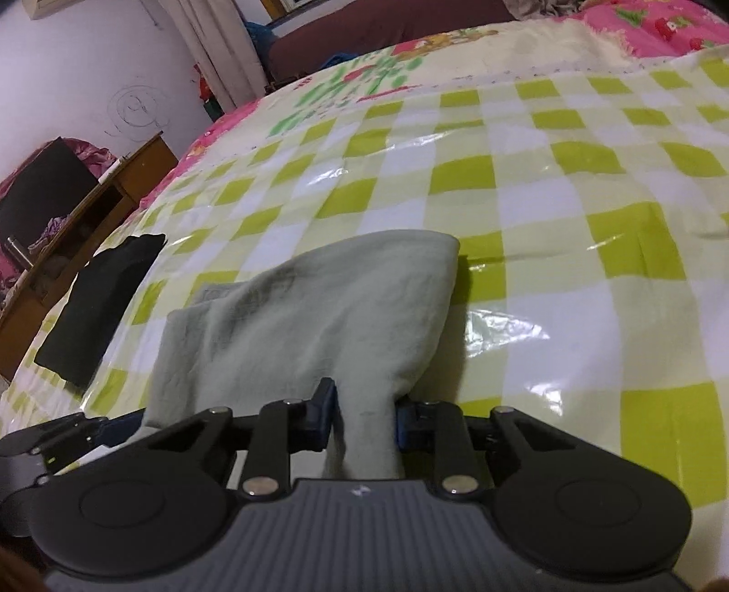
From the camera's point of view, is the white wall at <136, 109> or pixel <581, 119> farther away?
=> white wall at <136, 109>
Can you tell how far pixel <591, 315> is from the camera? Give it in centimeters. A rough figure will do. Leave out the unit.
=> 13
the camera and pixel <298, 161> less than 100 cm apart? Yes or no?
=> Yes.
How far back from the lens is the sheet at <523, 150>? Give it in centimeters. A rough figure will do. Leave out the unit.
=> 25
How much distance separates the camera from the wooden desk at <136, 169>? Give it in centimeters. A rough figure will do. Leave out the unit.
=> 127
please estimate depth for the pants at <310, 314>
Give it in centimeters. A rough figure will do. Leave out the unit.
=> 17
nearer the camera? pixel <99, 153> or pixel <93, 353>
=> pixel <93, 353>
